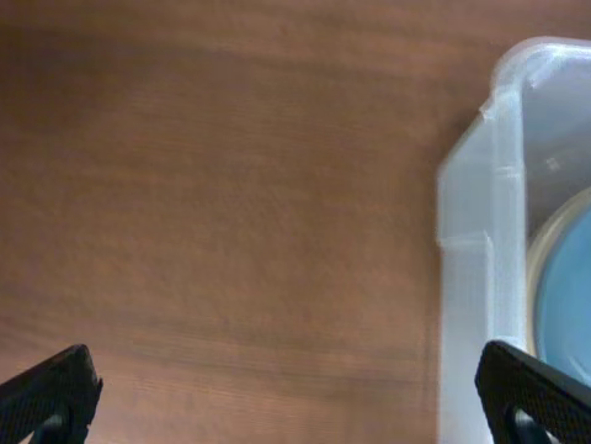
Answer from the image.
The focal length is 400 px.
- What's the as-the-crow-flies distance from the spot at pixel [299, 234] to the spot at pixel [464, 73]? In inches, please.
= 8.2
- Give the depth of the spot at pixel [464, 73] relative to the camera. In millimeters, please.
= 355
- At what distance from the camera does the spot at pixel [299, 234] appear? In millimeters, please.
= 326
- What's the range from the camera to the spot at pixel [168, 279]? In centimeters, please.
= 31.7
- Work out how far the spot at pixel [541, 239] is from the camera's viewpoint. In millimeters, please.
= 260
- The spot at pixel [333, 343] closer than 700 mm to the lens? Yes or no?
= Yes
